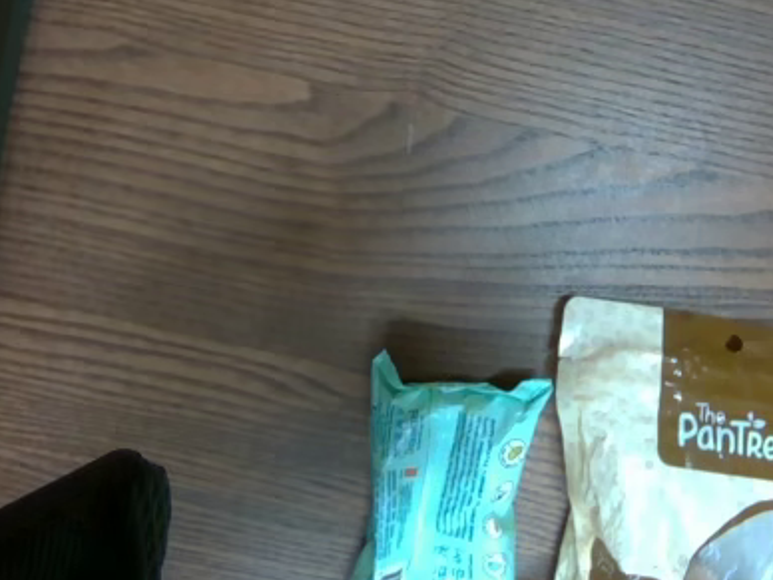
To keep the green packet at (x=451, y=429) from colliding with the PanTree pouch at (x=702, y=399), which sideways direction in the image should it not be moved, right or left?
right
Reading the image from its left edge, does the PanTree pouch at (x=702, y=399) come later than the green packet at (x=451, y=429)?
yes
